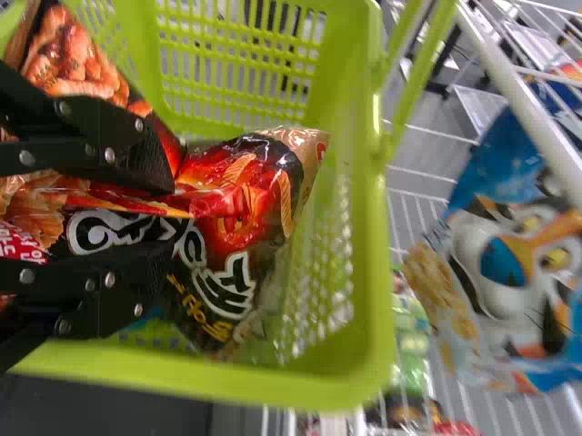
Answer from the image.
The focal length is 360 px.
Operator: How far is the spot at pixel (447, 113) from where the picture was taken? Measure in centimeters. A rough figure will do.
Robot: Close to 213 centimeters.
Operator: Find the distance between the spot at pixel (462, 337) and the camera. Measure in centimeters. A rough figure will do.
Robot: Around 36 centimeters.
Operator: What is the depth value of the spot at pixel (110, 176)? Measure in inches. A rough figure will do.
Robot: Its depth is about 5 inches.
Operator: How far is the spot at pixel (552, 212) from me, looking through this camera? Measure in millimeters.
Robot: I'd say 316 millimeters.
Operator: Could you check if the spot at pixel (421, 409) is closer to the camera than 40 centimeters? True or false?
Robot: False
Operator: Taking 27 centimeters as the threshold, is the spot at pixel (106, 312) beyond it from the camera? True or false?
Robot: False
